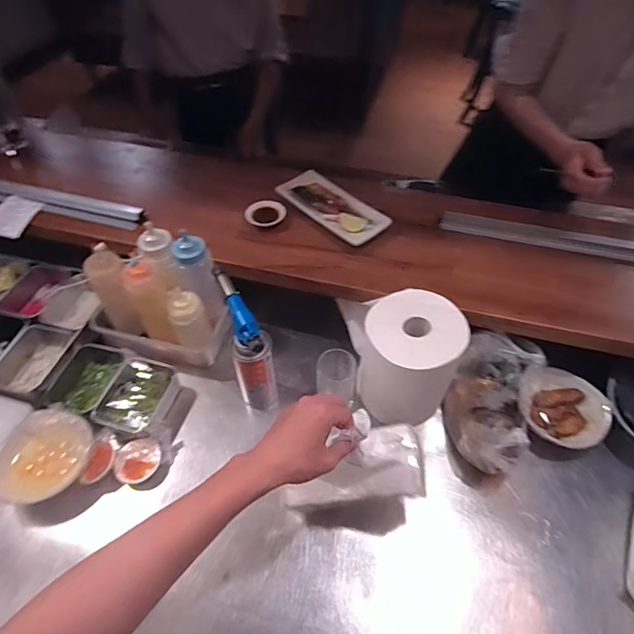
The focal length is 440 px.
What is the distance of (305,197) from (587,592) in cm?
81.7

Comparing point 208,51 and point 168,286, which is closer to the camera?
point 168,286

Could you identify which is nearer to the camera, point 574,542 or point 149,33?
point 574,542

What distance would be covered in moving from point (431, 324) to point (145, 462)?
20.58 inches

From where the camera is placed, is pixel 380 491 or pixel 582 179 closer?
pixel 380 491

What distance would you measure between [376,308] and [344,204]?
28.2cm

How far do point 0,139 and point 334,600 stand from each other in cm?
121.2

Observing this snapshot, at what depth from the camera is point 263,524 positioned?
27.14 inches

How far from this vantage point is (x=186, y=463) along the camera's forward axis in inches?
30.30

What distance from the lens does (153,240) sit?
0.769 meters

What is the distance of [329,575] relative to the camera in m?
0.647

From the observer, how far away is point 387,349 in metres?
0.685

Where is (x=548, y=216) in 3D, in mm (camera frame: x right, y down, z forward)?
(493, -214, 930)

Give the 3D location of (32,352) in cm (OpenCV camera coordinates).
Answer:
(-56.7, 7.0, 87.1)

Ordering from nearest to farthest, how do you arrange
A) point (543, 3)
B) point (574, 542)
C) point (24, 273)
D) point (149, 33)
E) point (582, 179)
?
point (574, 542)
point (582, 179)
point (543, 3)
point (24, 273)
point (149, 33)

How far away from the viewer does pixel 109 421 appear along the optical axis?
76.8cm

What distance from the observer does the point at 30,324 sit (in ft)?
2.843

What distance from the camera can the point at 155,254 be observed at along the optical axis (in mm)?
783

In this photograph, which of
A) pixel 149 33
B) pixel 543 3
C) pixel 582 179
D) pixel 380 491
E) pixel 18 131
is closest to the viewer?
pixel 380 491

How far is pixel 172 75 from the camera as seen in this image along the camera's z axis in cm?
143.5

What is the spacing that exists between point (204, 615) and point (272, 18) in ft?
5.084

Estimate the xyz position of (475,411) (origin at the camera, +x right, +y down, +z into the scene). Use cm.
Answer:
(27.2, 16.3, 75.1)

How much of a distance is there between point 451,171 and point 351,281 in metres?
0.854
